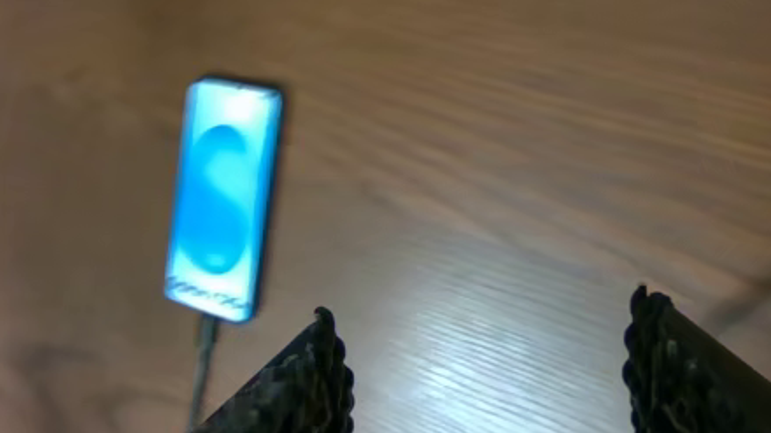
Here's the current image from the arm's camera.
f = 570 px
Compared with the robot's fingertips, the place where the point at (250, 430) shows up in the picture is lower.
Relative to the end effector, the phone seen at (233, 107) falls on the left.
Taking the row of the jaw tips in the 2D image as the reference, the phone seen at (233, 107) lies above it.
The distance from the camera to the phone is 37.6 cm.
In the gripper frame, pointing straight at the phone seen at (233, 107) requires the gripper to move down.
